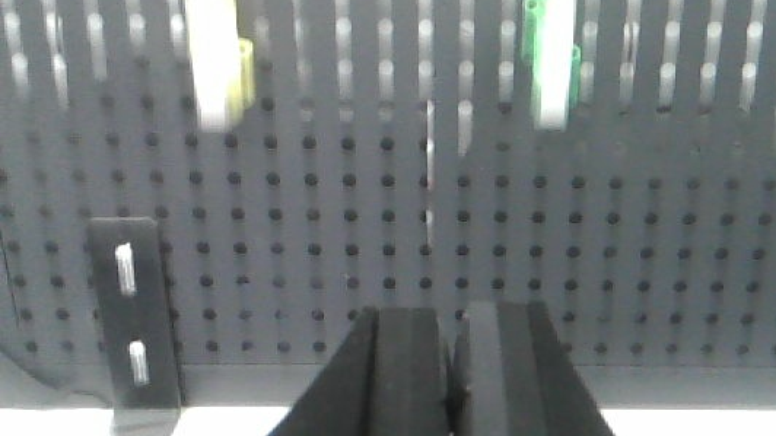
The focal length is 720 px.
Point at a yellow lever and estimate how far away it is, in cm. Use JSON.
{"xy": [215, 59], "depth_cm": 26.8}
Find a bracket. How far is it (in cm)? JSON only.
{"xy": [133, 318], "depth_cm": 31.8}
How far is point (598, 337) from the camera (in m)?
0.325
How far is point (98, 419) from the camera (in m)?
0.332
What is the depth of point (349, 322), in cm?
32.3
